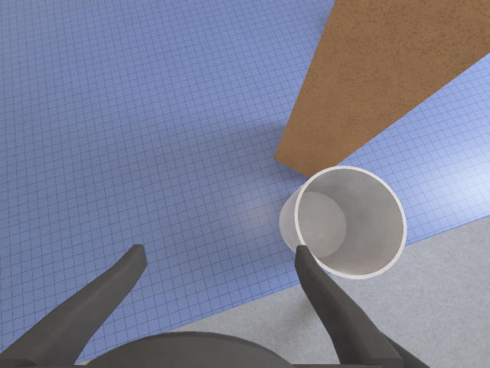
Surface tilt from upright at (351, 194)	2 degrees
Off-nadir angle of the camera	14 degrees
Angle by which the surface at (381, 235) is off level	89 degrees
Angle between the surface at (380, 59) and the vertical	0 degrees
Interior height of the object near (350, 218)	3.4 inches
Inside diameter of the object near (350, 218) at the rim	3.3 inches
